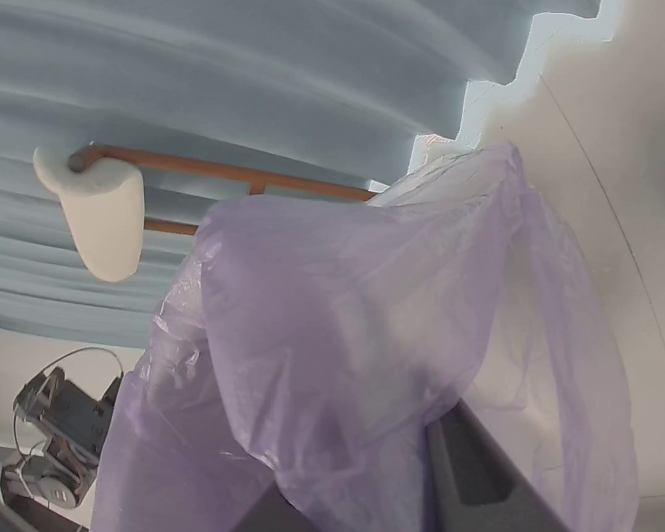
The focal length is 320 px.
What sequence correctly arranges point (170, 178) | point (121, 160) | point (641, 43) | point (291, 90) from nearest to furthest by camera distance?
1. point (641, 43)
2. point (121, 160)
3. point (291, 90)
4. point (170, 178)

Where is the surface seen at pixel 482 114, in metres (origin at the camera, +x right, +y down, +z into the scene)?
(0.302, -0.311, 0.563)

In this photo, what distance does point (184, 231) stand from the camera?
78.9 centimetres

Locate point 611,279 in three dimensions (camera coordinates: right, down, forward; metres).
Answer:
(0.386, 0.032, 0.344)

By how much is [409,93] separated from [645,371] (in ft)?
1.934

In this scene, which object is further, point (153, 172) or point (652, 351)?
point (153, 172)

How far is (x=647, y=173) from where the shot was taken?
11.33 inches

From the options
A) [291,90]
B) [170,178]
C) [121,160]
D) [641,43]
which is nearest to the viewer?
[641,43]

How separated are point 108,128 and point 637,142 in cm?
87.9

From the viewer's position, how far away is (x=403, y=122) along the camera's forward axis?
0.574m

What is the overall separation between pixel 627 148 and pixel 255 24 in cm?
57.6

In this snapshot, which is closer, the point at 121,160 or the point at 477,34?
the point at 477,34

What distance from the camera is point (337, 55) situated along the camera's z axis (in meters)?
0.448

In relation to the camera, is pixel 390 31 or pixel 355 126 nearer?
pixel 390 31

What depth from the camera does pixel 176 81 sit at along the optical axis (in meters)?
0.507

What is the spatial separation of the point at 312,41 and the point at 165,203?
1.768 ft

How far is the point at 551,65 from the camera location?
40.8cm

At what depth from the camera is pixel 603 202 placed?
35.1 cm

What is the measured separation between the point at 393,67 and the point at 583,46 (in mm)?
340

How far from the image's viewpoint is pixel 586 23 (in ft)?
1.092

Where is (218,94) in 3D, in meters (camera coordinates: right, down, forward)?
(-0.223, -0.308, 0.541)

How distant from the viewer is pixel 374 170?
71.8 centimetres

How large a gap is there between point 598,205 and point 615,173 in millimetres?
54
